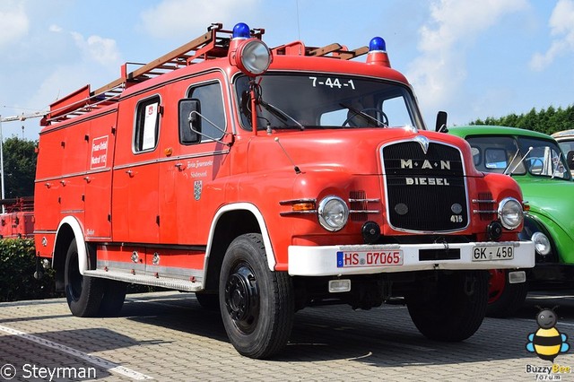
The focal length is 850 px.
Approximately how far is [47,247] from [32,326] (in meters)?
2.28

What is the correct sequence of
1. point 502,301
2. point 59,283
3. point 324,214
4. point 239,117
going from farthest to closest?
point 59,283 → point 502,301 → point 239,117 → point 324,214

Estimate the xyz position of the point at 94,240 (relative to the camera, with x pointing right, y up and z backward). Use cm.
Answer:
(-241, -62, -1061)

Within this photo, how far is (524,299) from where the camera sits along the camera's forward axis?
998 centimetres

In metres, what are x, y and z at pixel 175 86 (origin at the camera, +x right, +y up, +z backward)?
(-1.17, 1.09, -8.88)

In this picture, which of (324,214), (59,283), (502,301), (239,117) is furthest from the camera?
(59,283)

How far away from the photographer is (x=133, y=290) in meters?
15.2

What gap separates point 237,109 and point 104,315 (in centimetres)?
452

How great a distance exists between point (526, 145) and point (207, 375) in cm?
622

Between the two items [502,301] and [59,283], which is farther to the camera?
[59,283]

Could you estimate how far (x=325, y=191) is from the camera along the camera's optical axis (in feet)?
21.3

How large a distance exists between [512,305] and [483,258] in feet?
10.4

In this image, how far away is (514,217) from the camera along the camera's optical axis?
737cm

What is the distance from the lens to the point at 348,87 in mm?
8297

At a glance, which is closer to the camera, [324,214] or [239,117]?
[324,214]

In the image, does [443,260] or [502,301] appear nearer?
[443,260]

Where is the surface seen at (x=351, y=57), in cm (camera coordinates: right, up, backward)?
(70, 145, -925)

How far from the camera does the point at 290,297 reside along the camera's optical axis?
679cm

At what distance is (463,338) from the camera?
8047 millimetres

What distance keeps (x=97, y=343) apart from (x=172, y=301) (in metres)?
4.82

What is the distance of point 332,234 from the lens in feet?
21.6

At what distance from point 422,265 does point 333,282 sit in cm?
73

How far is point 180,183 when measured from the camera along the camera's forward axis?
848 cm
